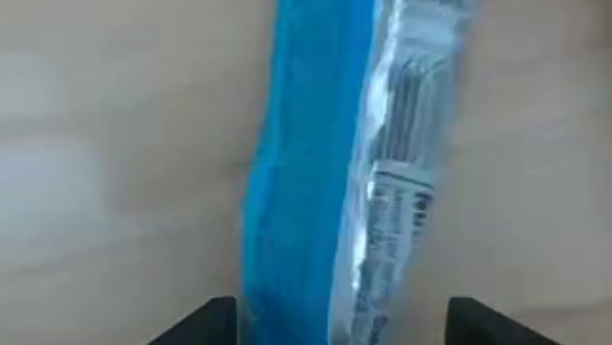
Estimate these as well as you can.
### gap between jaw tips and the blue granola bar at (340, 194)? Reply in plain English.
The straight-line distance between the gripper tips and the blue granola bar at (340, 194) is 1.0 inches.

